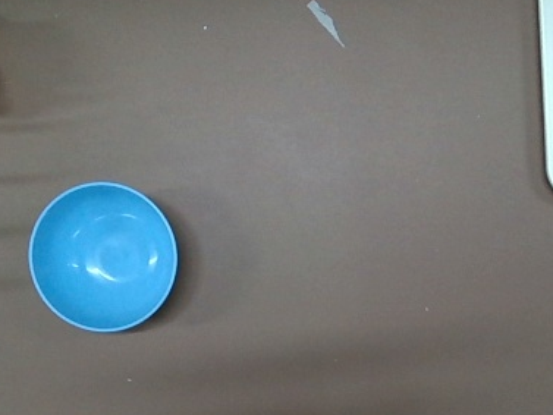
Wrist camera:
Operator: If the photo were mistakenly rotated 180 degrees and then flipped left-to-right, which side of centre would the blue bowl at (x=101, y=247) be on, right or left?
Robot: left
Operator: Scanning the photo from its left edge to its right, does the centre come before or after the blue bowl at (x=101, y=247)?
Robot: after
